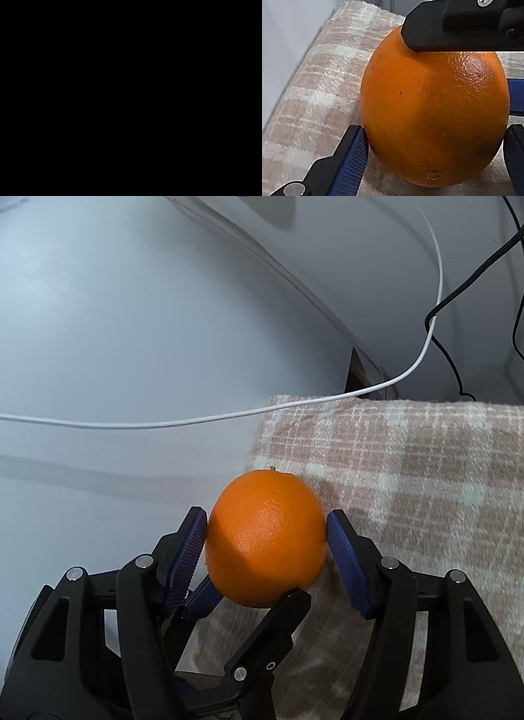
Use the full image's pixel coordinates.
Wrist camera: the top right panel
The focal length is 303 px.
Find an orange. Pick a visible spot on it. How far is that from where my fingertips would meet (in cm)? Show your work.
Where the fingertips would meet: at (436, 132), depth ≈ 13.1 cm
Orange: at (435, 110), depth ≈ 10.0 cm
Forward = object depth - fingertip depth = 10.0 - 13.1 = -3.1 cm
Right of the fingertips ≈ 0.0 cm
Down from the fingertips ≈ -1.6 cm
Total distance = sqrt(forward^2 + right^2 + down^2) = sqrt((-3.1)^2 + 0.0^2 + (-1.6)^2) = 3.5 cm
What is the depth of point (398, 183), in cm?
13.6
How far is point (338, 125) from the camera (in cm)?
15.1
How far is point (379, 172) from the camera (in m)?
0.14
